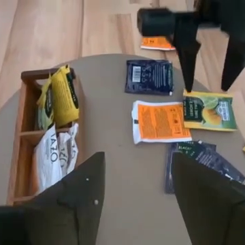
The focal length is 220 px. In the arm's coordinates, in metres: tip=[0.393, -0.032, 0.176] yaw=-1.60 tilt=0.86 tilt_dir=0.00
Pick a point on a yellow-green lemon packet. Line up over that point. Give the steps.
Yellow-green lemon packet: at (211, 111)
Where the gripper would land: (132, 209)
Offset right in the picture ≈ 0.117 m
Offset up in the picture ≈ 0.132 m
Picture right, in the arm's axes = (cos(yaw), sin(yaw)) = (cos(-1.60), sin(-1.60)) = (-0.029, -1.000)
Picture up, in the arm's axes = (-sin(yaw), cos(yaw)) = (1.000, -0.029)
Move = offset right × picture right + offset up × picture up = 0.117 × (-0.029, -1.000) + 0.132 × (1.000, -0.029) = (0.129, -0.121) m
New position = tip + move = (0.393, -0.032) + (0.129, -0.121) = (0.522, -0.153) m
Length of the move = √(0.129² + (-0.121)²) = 0.177 m
Lined up before the move (within 0.02 m)? 0.177 ≥ 0.02, so no
